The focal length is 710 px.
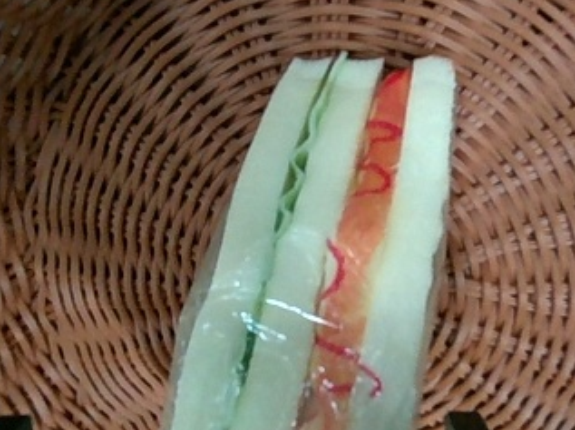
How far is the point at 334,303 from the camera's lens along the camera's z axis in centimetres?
15.3

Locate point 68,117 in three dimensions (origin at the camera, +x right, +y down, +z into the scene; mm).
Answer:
(-70, -32, 229)

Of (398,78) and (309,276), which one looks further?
(398,78)

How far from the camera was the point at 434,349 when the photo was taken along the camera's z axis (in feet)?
0.72

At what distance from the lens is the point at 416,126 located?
17.2cm

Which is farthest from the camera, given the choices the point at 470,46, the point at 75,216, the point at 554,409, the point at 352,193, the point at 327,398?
the point at 75,216

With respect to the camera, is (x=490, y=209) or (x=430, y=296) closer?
(x=430, y=296)

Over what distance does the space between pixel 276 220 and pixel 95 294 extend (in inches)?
4.09

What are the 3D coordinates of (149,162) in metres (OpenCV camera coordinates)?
(-0.044, -0.017, 0.227)

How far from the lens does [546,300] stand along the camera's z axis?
208mm

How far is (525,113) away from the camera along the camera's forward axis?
7.67 inches

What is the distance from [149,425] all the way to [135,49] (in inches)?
5.17

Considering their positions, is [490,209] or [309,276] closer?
[309,276]

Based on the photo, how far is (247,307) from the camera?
157 mm

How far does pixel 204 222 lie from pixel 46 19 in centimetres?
7.7

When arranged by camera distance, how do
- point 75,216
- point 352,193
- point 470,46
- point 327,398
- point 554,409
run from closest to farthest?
point 327,398 < point 352,193 < point 470,46 < point 554,409 < point 75,216

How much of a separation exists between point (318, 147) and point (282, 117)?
0.57 inches

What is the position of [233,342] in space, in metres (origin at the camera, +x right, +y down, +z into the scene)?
(-0.011, 0.027, 0.154)

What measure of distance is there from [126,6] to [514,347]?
6.30 inches

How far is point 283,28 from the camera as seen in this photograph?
205 millimetres

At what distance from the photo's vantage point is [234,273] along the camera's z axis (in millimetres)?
162

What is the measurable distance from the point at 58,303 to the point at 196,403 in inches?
4.59

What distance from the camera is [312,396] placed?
5.72 inches
